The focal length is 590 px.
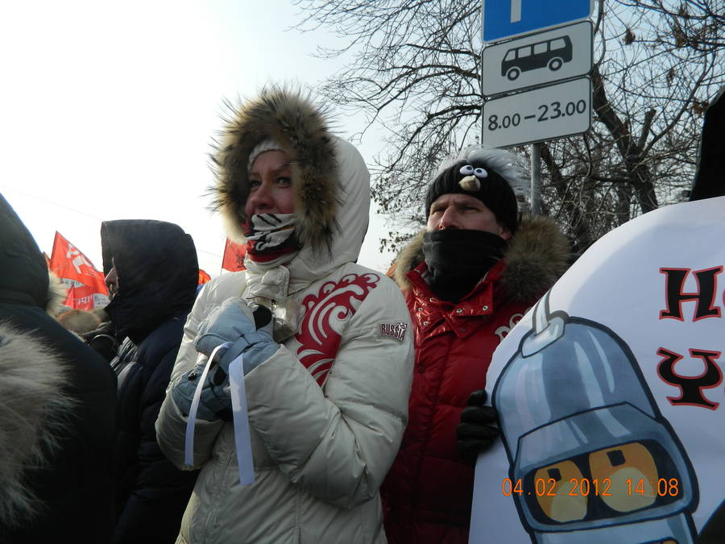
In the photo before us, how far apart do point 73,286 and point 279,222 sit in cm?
901

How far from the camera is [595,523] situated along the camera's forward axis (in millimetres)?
1235

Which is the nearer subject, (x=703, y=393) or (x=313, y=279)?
(x=703, y=393)

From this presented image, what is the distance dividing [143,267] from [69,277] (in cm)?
789

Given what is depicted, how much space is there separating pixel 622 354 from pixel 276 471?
920 mm

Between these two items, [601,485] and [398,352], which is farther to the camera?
[398,352]

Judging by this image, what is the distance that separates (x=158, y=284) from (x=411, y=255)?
4.00 feet

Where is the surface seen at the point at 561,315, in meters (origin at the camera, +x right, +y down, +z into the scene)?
(0.49, 0.11, 1.43)

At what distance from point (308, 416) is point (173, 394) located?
16.7 inches

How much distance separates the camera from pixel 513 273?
208 centimetres

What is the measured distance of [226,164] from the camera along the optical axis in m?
2.09

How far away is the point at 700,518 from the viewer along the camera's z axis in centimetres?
112

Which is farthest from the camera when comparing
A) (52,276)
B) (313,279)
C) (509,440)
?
(52,276)

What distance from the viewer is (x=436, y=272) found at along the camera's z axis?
7.48 feet

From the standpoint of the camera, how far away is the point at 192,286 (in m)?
2.89

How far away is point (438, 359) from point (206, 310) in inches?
32.2

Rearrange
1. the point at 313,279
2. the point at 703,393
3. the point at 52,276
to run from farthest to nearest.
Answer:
the point at 52,276 → the point at 313,279 → the point at 703,393

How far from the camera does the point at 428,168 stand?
7762mm

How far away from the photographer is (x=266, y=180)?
75.5 inches

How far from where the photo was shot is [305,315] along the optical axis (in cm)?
173

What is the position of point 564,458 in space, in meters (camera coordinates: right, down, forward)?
(0.45, 0.42, 1.31)

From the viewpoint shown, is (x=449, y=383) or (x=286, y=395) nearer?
(x=286, y=395)

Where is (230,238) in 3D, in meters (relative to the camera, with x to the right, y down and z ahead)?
(-0.49, -0.12, 2.18)
